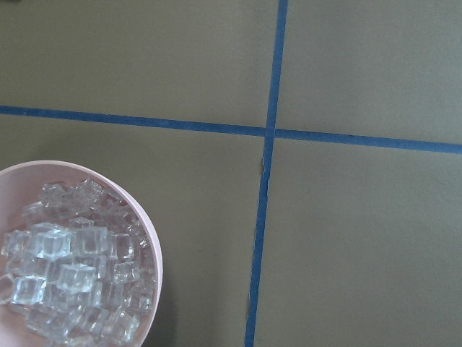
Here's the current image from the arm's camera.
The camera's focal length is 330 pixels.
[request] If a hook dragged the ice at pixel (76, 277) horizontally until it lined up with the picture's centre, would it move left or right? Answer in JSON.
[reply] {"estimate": "right"}
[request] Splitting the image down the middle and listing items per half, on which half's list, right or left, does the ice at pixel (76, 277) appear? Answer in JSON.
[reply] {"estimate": "left"}
